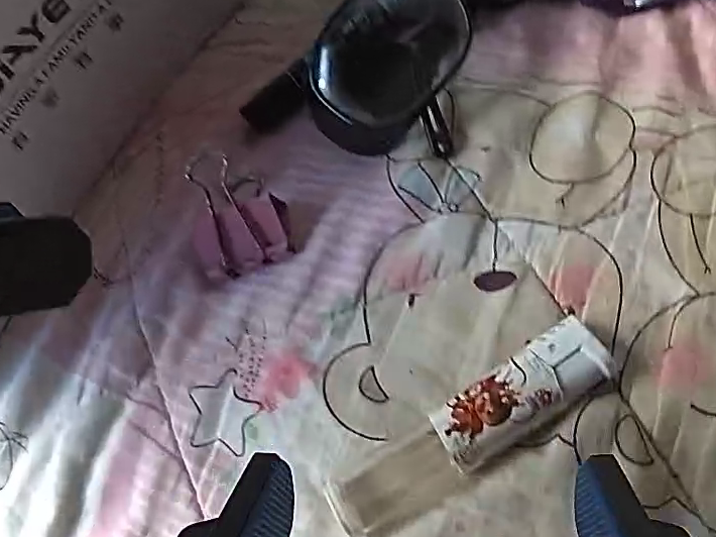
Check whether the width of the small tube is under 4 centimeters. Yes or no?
Yes
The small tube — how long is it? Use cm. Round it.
It's 5 centimeters long.
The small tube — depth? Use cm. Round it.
Approximately 15 centimeters.
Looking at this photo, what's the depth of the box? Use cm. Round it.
19 centimeters from the camera.
